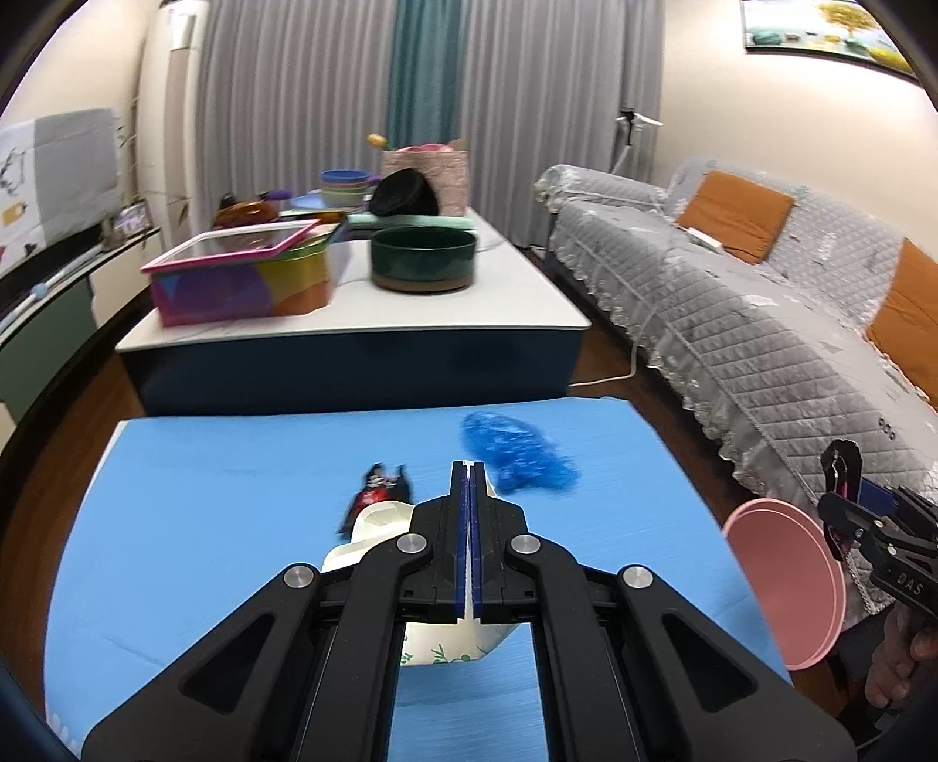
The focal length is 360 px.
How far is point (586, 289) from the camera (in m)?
1.382
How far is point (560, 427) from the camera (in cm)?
39.7
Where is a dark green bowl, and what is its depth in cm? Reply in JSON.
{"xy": [415, 260], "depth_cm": 39.6}
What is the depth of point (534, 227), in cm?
213.9
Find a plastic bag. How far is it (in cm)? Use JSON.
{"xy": [522, 456], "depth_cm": 32.7}
